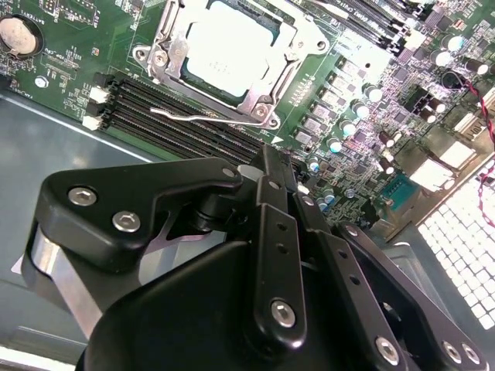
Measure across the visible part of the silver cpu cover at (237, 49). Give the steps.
Real size ≈ 8.3 cm
Opposite edges: (163, 13), (293, 77)
Apparent size = √((293 - 163)² + (77 - 13)²) = 145 px
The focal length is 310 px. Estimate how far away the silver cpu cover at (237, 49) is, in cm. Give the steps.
Distance from the camera = focal length × real size / apparent size = 310 × 8.3 / 145 = 17.7 cm
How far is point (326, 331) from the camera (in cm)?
7.3
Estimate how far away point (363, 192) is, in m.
0.239
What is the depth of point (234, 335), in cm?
6.2
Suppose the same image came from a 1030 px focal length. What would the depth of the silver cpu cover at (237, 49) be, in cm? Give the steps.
Distance from the camera = focal length × real size / apparent size = 1030 × 8.3 / 145 = 59.0 cm
